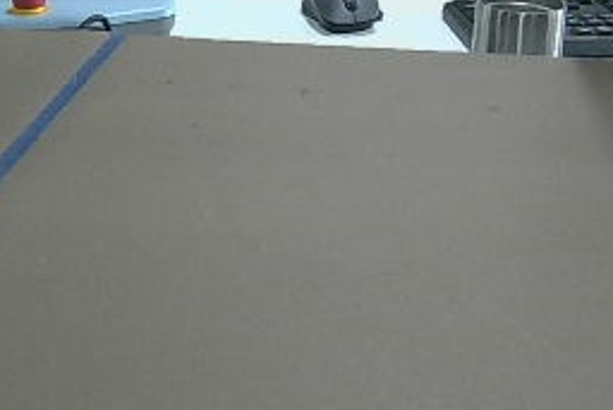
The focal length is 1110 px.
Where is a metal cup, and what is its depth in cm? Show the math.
Pixel: (518, 22)
Edge pixels: (472, 22), (563, 22)
Size in pixels = 563 - 472 = 91 px
Physical size ≈ 5.6 cm
Distance from the camera = focal length · physical size / size in pixels = 1110 · 5.6 / 91 = 68.3 cm
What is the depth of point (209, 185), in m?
0.49
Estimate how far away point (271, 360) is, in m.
0.37
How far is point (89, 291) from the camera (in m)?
0.40
